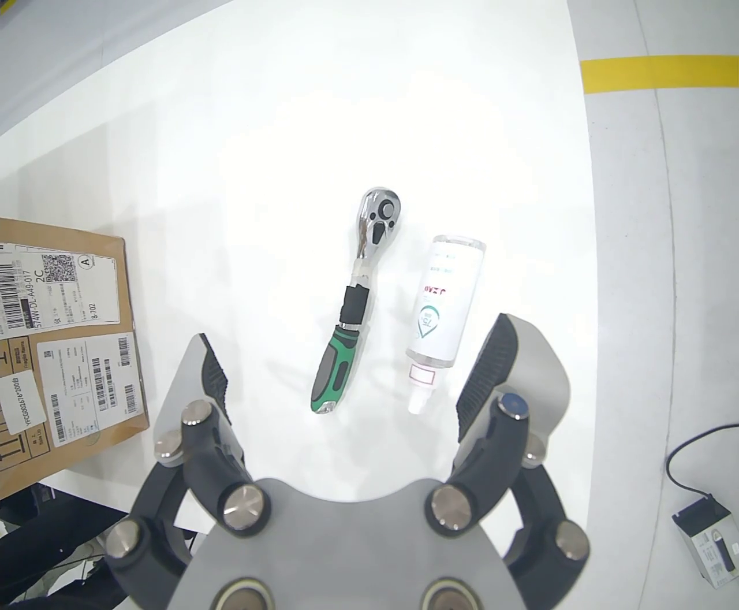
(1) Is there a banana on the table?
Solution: No, there is no banana on the table.
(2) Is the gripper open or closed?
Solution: The gripper is open.
(3) Which is the closer of the two, the spot at x=151, y=388 or the spot at x=499, y=138?
Solution: The spot at x=499, y=138.
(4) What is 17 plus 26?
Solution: It's 43.
(5) What distance is the small white spray bottle at x=444, y=301 from the camera at?
Solution: Around 20.5cm.
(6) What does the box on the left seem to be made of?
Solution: It seems to be made of cardboard.
(7) Distance of the ratchet wrench at x=358, y=301 from the lens?
Solution: Around 23.6cm.
(8) Tell me how far it is between the spot at x=220, y=55 and the small white spray bottle at x=444, y=301.
Solution: Around 33.7cm.
